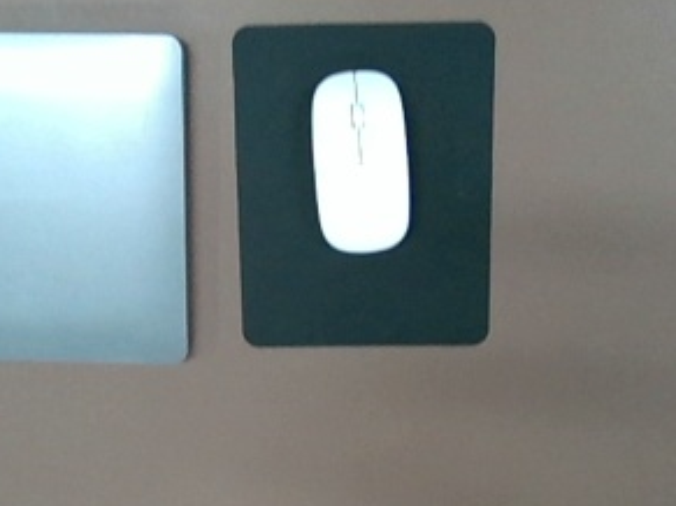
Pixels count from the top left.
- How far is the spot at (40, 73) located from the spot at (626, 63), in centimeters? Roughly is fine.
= 37
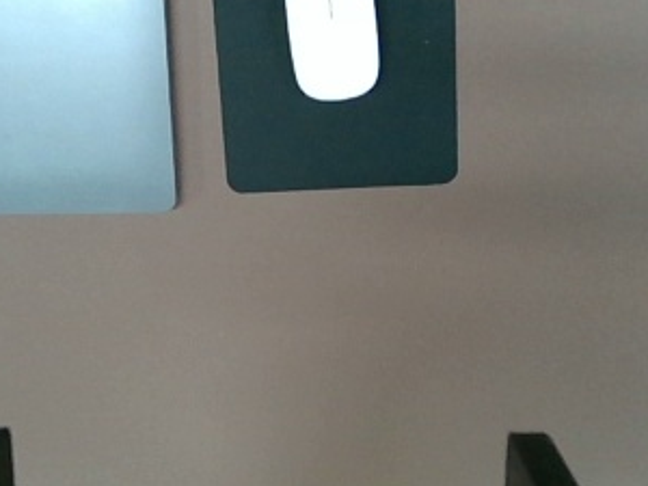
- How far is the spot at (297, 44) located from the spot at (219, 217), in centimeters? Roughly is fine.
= 14
